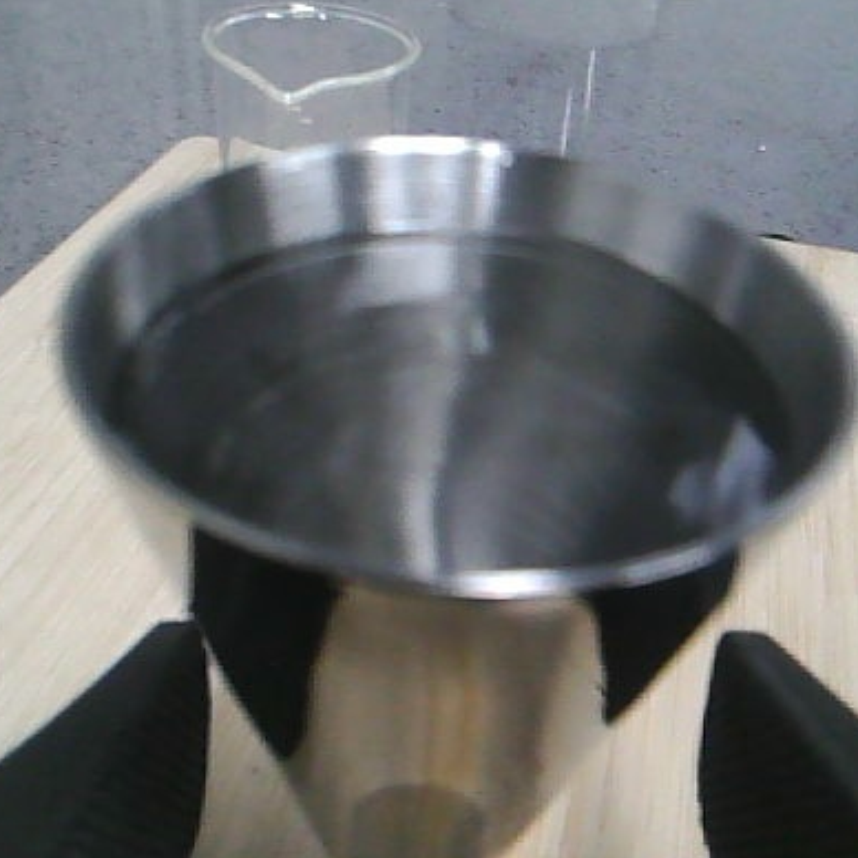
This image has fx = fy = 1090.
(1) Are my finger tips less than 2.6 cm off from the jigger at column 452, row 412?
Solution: No.
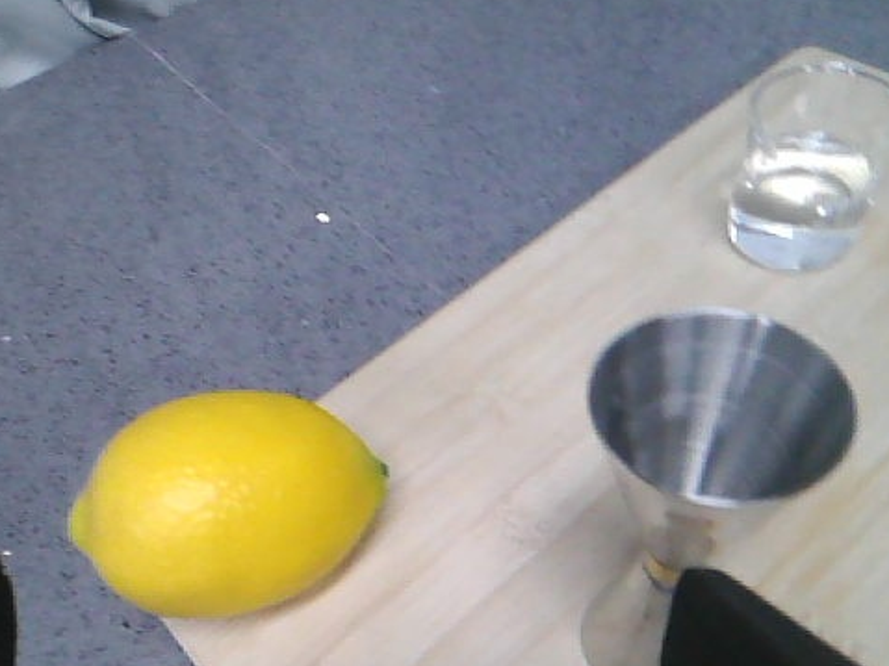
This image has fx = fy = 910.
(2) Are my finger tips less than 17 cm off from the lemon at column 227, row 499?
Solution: Yes.
